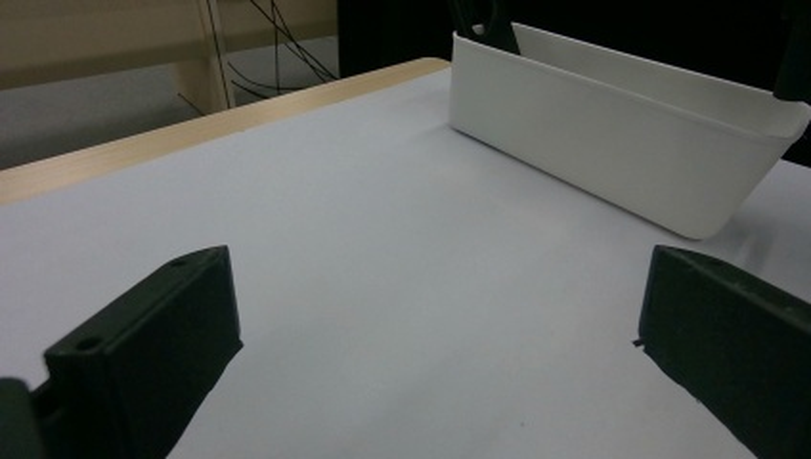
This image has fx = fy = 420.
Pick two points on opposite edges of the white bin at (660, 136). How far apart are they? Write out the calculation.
True size ≈ 25.8 cm
Edges: (451, 89), (763, 174)
Apparent size = √((763 − 451)² + (174 − 89)²) = 323 px
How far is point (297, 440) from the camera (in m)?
0.190
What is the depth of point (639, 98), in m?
0.300
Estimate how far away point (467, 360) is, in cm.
23.1
